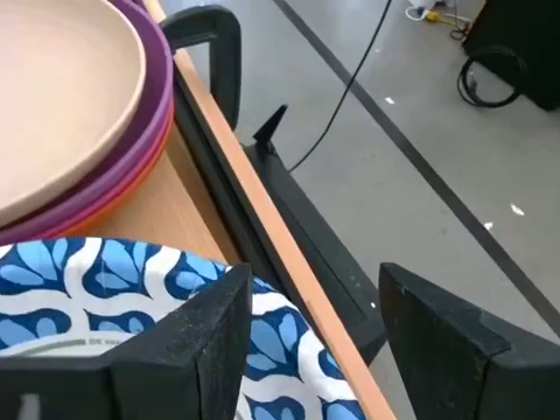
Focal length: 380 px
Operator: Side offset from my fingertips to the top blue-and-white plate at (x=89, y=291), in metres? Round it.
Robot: Roughly 0.08 metres to the left.
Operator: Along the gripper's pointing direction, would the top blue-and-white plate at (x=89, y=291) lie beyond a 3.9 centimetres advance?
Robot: nope
